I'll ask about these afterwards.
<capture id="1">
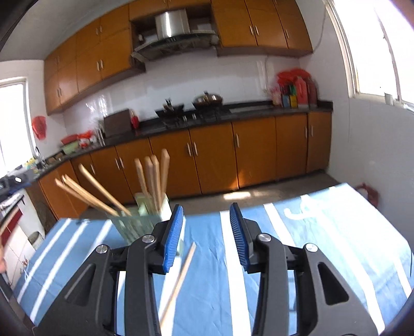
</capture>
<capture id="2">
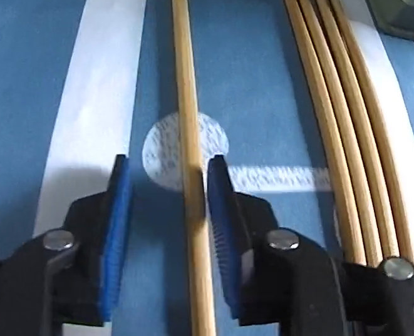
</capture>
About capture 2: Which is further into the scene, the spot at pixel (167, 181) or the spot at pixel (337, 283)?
The spot at pixel (167, 181).
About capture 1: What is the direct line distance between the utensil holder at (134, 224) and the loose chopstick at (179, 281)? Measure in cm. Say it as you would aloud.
Fifteen centimetres.
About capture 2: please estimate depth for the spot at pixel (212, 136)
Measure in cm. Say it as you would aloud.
Fifteen centimetres.
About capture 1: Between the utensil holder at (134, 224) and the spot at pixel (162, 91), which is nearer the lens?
The utensil holder at (134, 224).
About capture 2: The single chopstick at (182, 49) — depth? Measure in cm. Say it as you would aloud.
Sixteen centimetres.
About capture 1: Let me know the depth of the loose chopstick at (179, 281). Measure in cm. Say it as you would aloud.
Twenty-six centimetres.
